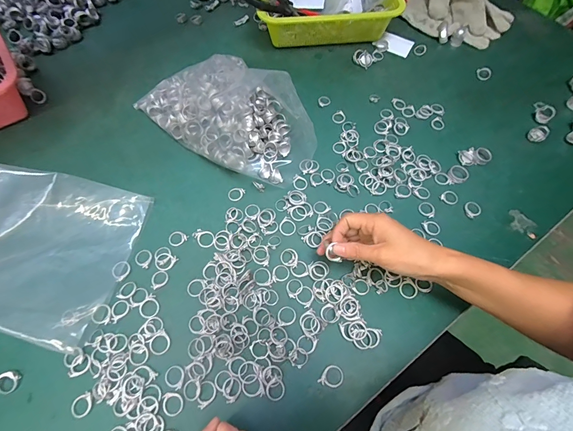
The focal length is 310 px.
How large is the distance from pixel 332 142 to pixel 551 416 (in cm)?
40.9

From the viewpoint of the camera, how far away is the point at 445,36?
0.63 m

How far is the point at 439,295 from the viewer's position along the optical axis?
0.40 meters

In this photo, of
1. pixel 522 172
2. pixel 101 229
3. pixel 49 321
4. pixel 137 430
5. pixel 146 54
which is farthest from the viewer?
pixel 146 54

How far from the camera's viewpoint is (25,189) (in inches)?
15.66

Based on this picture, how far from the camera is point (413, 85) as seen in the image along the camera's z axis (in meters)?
0.59

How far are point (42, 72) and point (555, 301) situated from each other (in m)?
0.84

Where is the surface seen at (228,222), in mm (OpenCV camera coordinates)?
(-81, 10, 439)

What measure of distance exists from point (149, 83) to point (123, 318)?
414 mm

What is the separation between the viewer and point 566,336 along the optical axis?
1.037 ft

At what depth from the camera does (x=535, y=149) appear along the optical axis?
0.51 meters

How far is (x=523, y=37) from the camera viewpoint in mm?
641

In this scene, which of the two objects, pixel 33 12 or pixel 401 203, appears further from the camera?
pixel 33 12

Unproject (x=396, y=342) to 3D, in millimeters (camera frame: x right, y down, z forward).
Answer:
(131, 151, 374)

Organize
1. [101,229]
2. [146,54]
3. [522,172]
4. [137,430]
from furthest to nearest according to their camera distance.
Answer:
[146,54] → [522,172] → [101,229] → [137,430]

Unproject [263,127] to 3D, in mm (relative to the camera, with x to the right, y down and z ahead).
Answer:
(-36, -137, 489)

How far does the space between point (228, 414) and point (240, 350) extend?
6.4cm

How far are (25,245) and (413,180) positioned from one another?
21.09 inches

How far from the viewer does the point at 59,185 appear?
413 millimetres

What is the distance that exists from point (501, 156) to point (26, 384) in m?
0.71

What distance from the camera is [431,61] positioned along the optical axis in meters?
0.62

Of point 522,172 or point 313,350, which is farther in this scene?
point 522,172
